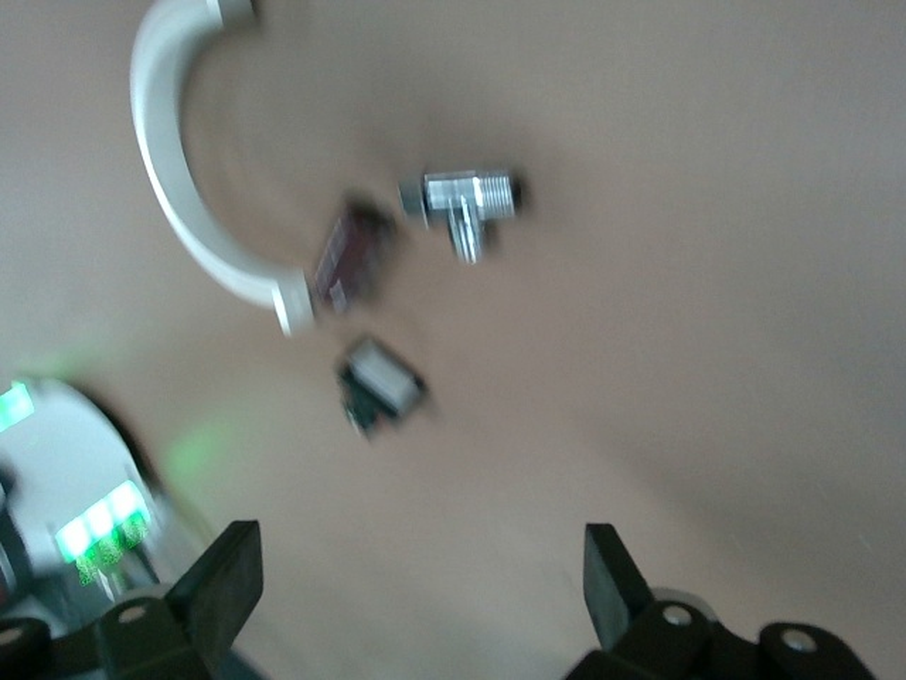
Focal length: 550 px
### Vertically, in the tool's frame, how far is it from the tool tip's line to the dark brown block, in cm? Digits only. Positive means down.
-9.6

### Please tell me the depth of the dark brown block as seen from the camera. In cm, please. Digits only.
30.1

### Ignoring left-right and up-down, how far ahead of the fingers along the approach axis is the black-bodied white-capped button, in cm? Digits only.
17.0

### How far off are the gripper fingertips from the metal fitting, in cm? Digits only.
16.3

